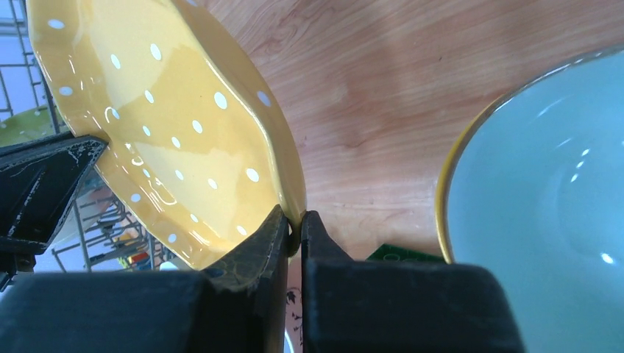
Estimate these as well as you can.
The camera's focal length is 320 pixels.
### How far away from the viewer does the point at <58, 50> sit?
[A] 81 cm
[B] 167 cm
[C] 19 cm
[D] 39 cm
C

### Is the point at <50, 47> at less than 8.6 cm from the camera?
[A] No
[B] Yes
A

### camera to the point at <434, 177> distance pls
[A] 23 cm
[B] 46 cm
A

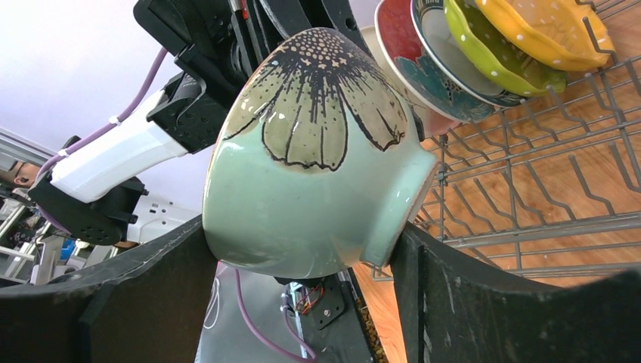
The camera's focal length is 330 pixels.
### How far away from the viewer does the point at <629, 250> sit?
[A] 12 cm
[B] 19 cm
[C] 50 cm
[D] 31 cm
D

### Is the point at <589, 215> at less than 20 cm from the camera?
[A] Yes
[B] No
B

### camera to the point at <526, 41> distance pls
[A] 50 cm
[B] 14 cm
[C] 32 cm
[D] 21 cm
C

